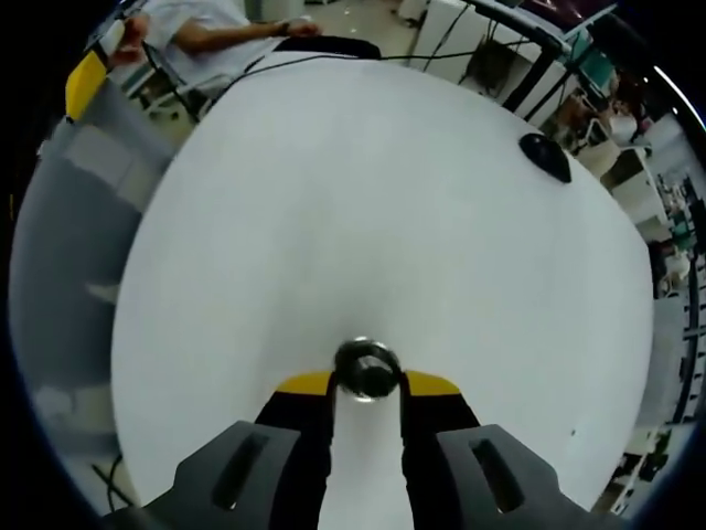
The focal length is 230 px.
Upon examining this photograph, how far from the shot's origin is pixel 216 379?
0.14 metres

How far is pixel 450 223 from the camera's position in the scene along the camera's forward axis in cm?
19.0

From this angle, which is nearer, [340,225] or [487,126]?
[340,225]

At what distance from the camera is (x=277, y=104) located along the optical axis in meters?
0.21

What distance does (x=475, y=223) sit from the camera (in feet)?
0.64

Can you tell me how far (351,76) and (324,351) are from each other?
31.9 centimetres

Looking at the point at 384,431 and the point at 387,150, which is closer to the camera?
the point at 384,431

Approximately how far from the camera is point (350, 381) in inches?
4.47

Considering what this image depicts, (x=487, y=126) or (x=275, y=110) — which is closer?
(x=275, y=110)

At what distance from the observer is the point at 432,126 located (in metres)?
0.22

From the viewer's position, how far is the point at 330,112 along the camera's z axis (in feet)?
0.69

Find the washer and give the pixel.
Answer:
[366, 368]

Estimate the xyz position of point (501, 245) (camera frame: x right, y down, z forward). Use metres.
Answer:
(0.132, -0.023, 0.192)

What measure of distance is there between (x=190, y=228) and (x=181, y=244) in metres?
0.02

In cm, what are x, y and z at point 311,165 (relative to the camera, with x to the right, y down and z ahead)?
(-4.4, -9.3, 19.0)

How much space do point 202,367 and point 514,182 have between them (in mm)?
358

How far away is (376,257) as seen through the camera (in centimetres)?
17.6

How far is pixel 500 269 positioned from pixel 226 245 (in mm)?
237
